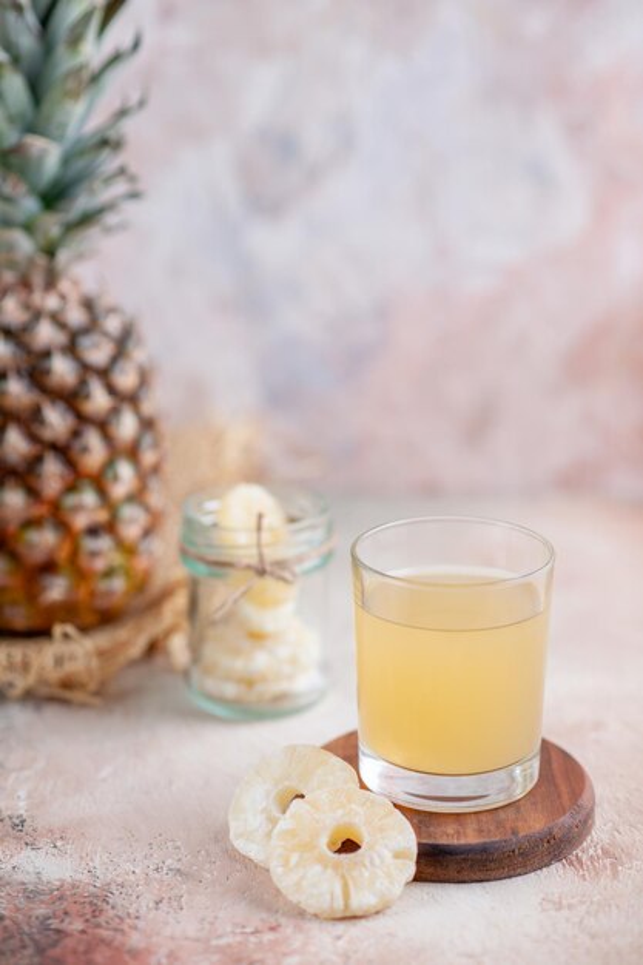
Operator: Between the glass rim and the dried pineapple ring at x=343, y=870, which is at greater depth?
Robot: the glass rim
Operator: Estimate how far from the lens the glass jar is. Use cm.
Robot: approximately 82.0 centimeters
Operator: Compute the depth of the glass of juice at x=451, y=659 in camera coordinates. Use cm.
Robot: approximately 69.7 centimeters
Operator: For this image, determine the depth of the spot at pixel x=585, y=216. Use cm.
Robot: approximately 109.8 centimeters
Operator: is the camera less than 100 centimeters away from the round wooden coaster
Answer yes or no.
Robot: yes
